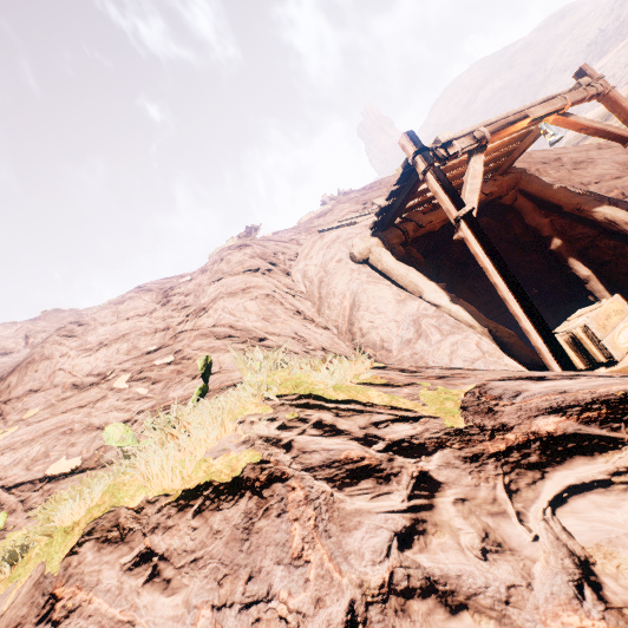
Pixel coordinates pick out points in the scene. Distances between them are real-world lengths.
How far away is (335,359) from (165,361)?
4806mm

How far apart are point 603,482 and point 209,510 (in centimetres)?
120

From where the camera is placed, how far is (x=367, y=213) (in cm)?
913

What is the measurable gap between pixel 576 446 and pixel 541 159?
1331 centimetres

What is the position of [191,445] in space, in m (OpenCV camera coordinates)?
(-0.54, 0.59, 1.62)

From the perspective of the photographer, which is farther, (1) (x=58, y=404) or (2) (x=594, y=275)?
(2) (x=594, y=275)

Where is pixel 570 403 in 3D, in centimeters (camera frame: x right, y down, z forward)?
(91, 32, 140)

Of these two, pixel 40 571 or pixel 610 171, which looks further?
pixel 610 171

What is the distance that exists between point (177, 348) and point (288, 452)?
6.01 m

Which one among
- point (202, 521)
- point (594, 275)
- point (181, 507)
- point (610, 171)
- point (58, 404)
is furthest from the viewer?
point (610, 171)

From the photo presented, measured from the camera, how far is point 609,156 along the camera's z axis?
11.3 meters

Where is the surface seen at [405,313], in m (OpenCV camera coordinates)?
(1.54, 0.00, 6.60)

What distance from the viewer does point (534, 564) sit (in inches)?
35.0

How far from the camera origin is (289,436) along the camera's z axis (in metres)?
1.55

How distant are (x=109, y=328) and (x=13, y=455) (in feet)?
14.6

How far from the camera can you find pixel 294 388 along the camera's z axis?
6.27 ft

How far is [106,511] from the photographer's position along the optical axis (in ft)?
4.68

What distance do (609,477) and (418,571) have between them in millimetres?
612

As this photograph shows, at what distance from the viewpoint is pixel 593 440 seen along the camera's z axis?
1213 mm

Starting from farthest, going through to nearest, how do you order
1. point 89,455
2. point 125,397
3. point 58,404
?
point 58,404 → point 125,397 → point 89,455

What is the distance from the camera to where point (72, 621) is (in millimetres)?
1044

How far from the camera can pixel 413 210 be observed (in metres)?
8.91

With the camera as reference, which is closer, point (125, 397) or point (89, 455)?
point (89, 455)
